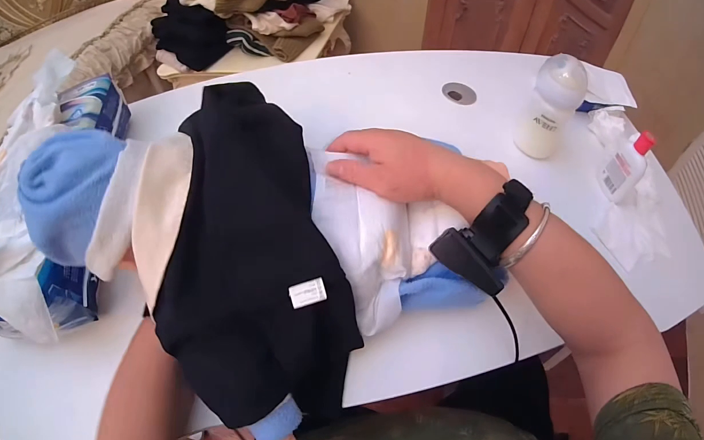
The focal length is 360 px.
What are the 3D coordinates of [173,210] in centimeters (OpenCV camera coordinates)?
(-12.8, -0.9, 23.1)

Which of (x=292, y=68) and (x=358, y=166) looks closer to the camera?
(x=358, y=166)

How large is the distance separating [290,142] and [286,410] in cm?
22.5

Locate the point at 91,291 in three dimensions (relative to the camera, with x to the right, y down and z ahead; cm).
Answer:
(-30.1, 7.5, 32.2)

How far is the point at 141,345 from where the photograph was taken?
257mm

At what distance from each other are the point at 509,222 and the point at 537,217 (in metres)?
0.025

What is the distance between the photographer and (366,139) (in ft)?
1.043

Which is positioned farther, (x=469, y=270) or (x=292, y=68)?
(x=292, y=68)

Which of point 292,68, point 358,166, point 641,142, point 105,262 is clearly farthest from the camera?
point 292,68

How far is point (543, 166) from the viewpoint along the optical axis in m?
0.481

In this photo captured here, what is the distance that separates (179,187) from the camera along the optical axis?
24.1 cm

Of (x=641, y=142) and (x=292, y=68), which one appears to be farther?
(x=292, y=68)

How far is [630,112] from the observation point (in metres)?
1.287

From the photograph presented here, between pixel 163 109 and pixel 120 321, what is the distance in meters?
0.372

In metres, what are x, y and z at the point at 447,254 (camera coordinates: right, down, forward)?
(0.082, 0.029, 0.296)

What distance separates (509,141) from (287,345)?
0.445 meters

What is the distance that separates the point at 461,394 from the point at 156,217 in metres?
0.552

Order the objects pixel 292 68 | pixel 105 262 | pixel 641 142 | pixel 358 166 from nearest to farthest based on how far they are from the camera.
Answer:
pixel 105 262 → pixel 358 166 → pixel 641 142 → pixel 292 68

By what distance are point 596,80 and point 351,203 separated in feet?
1.962

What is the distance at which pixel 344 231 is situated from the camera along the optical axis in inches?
11.10

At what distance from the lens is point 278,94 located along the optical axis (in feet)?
1.929

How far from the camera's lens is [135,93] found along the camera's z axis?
3.942 feet

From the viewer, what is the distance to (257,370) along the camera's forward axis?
23.7 cm
